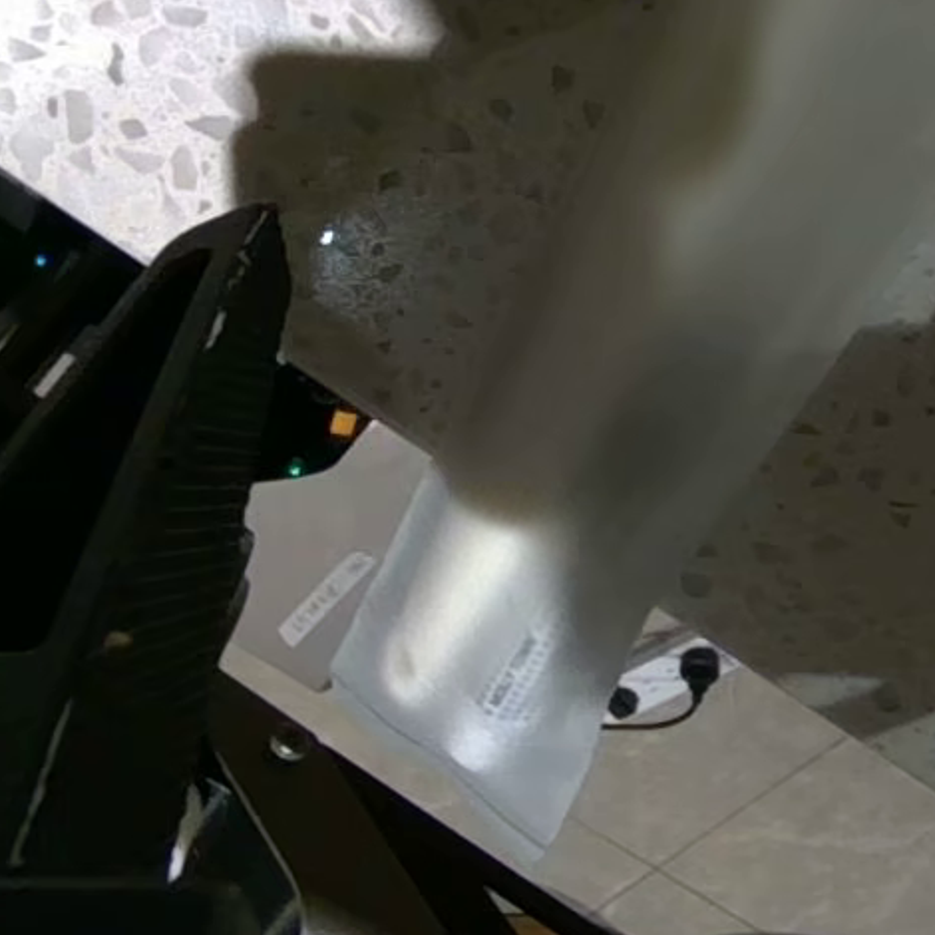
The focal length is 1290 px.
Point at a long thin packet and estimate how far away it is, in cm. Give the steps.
Pixel: (858, 50)
Edge pixels: (636, 84), (925, 234)
Size in the image = sqrt((925 - 636)**2 + (234 - 84)**2) = 326 px
True size ~ 3.5 cm
Distance = focal length * true size / size in the image = 1290 * 3.5 / 326 = 13.8 cm
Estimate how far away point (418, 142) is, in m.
0.146
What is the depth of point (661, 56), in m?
0.135
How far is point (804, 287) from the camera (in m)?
0.139
